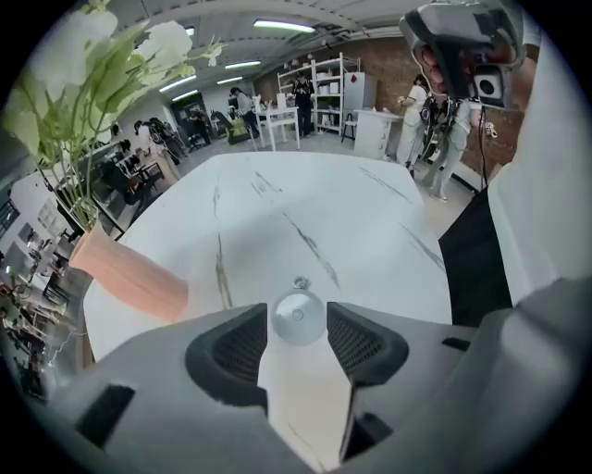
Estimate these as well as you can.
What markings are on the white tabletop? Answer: Grey, marble-like streaks
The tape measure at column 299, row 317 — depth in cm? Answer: 10.2 centimetres
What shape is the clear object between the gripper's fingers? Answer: It looks round.
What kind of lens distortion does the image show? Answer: Fisheye, with dark corners
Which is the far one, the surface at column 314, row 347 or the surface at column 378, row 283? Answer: the surface at column 378, row 283
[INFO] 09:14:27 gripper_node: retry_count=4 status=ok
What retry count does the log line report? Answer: 4
